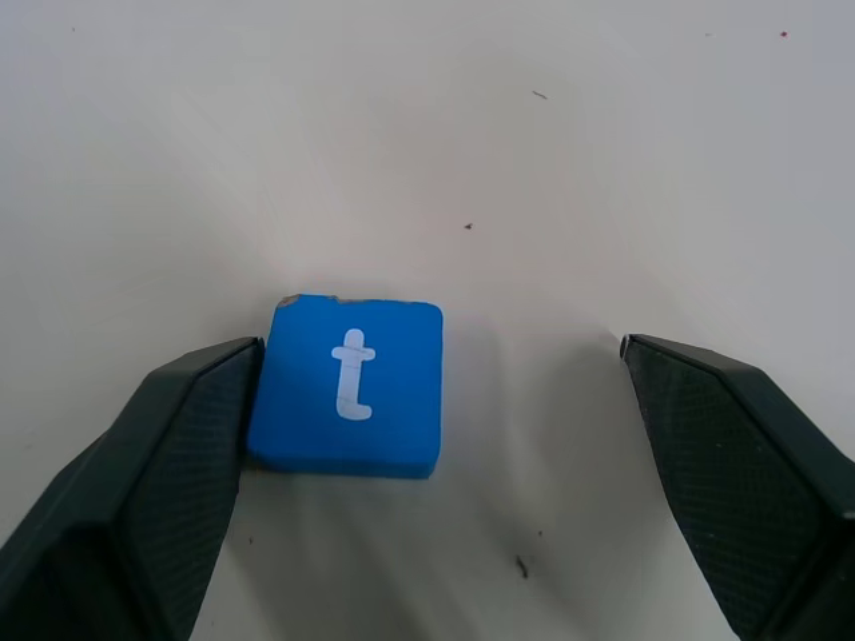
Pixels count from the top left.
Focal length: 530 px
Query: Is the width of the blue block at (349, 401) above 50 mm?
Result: no
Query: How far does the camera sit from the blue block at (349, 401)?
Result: I'd estimate 0.089 m.
